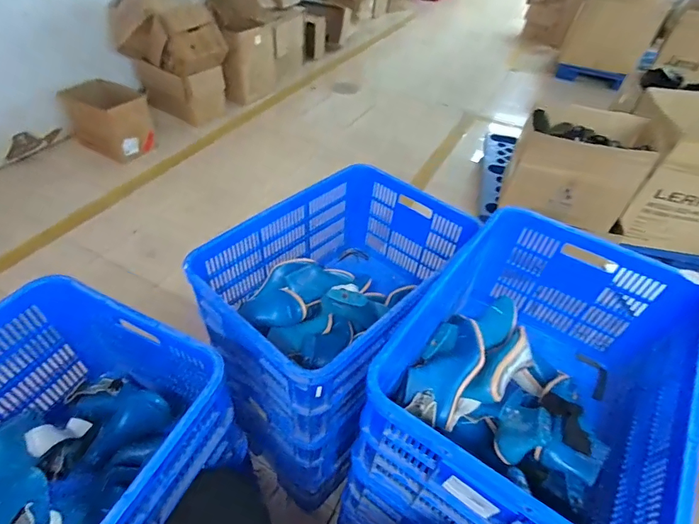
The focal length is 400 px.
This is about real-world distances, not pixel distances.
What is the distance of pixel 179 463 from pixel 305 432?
0.352 metres

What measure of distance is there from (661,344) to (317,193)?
0.844m

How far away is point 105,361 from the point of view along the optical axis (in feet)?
2.892

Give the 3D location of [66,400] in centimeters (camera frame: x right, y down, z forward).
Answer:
(-60.7, 29.9, 80.2)

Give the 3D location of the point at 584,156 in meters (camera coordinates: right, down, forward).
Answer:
(0.958, -0.426, 1.721)

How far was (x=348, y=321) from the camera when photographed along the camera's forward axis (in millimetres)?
1013

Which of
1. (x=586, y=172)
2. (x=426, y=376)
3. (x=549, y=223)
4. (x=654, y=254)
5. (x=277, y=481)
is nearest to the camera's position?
(x=426, y=376)

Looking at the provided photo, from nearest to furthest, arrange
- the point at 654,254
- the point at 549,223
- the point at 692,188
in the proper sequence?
the point at 549,223 < the point at 692,188 < the point at 654,254

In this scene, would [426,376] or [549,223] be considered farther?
[549,223]

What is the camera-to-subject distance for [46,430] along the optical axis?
70.1 cm

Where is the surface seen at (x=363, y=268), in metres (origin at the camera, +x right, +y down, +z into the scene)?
(0.044, 0.025, 1.328)

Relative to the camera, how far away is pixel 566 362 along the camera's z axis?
3.397 ft

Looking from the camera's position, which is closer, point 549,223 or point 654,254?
point 549,223

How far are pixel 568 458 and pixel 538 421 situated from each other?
0.076 metres

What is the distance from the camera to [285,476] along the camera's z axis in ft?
4.260

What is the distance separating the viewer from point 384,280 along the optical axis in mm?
1301

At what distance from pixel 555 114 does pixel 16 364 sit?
88.03 inches

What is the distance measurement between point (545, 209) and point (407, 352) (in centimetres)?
143.2

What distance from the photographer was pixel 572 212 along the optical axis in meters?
1.846

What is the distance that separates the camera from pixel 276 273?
103.8 centimetres

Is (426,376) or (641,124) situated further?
(641,124)

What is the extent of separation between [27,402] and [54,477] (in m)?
0.158

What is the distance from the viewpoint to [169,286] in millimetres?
2030
